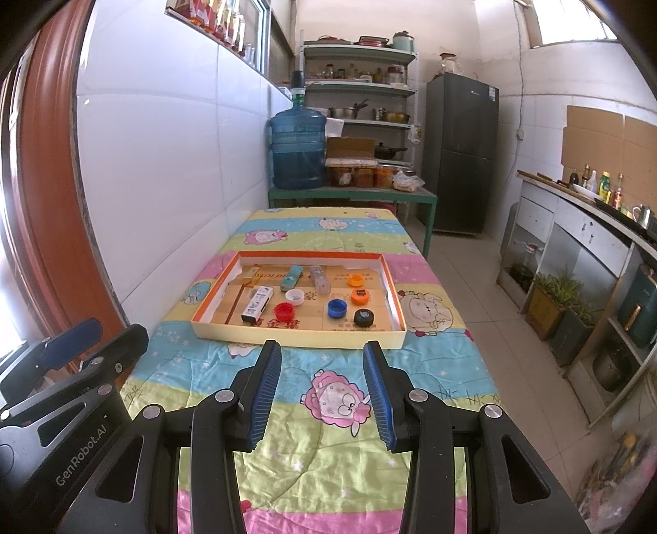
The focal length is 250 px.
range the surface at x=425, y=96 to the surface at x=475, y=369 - 241 centimeters
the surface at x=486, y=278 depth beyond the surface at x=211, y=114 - 100 centimeters
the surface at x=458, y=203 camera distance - 195 centimeters
